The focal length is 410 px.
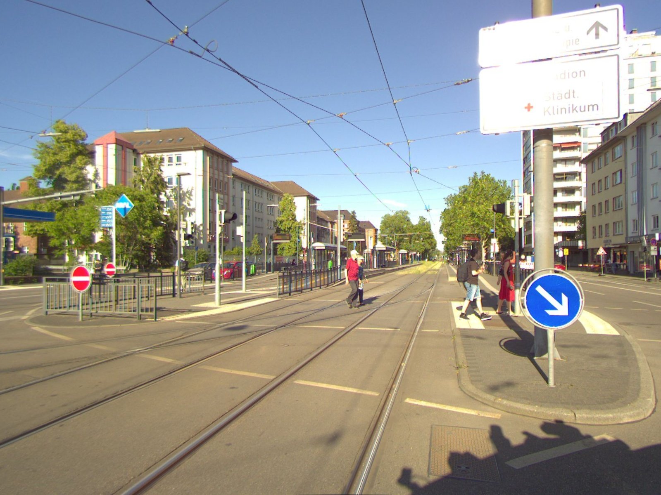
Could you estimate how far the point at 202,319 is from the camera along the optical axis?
9895 mm

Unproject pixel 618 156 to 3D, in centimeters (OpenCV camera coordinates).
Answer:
(3125, -945, 4298)

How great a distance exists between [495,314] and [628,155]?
4201 cm

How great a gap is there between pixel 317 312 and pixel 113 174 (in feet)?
188

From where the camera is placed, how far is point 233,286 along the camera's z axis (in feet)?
67.7

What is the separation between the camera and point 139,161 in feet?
206

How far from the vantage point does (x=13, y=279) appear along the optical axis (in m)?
29.2

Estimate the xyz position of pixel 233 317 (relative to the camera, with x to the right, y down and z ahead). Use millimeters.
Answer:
(-2417, 1673, 10226)

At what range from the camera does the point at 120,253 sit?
46617 millimetres

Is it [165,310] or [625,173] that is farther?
[625,173]

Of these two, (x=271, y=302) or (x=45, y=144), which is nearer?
(x=271, y=302)

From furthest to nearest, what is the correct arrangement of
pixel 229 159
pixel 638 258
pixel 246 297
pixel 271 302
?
pixel 229 159 > pixel 638 258 > pixel 246 297 > pixel 271 302

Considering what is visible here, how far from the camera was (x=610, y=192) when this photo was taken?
4544 centimetres

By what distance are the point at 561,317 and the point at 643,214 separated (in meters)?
43.1

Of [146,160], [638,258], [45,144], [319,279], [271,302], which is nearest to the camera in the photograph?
[271,302]

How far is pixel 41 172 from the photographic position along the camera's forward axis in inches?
2161

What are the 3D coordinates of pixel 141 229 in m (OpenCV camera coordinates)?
(-21.19, -1.96, 46.57)

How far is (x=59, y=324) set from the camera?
9.45 metres

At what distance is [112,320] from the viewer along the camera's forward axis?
9.68 meters

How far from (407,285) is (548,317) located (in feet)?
49.7

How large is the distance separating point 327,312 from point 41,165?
5898cm

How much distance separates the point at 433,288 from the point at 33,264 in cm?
2945

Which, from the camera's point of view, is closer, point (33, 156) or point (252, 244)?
point (33, 156)
